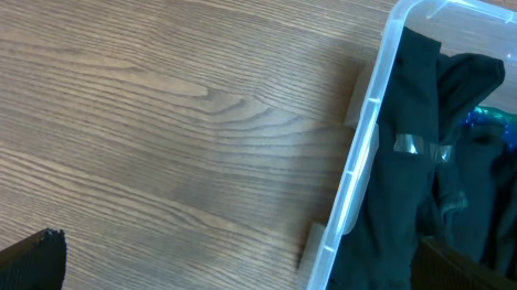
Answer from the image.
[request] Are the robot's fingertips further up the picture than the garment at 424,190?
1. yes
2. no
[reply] 2. no
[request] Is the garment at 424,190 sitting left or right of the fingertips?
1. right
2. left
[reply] 1. right
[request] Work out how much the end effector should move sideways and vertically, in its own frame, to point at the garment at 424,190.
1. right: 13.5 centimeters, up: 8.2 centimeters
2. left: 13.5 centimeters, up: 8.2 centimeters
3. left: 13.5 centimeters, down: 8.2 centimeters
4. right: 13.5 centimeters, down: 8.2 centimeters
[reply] 4. right: 13.5 centimeters, down: 8.2 centimeters
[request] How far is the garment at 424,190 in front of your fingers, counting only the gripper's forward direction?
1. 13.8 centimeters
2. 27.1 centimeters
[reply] 1. 13.8 centimeters
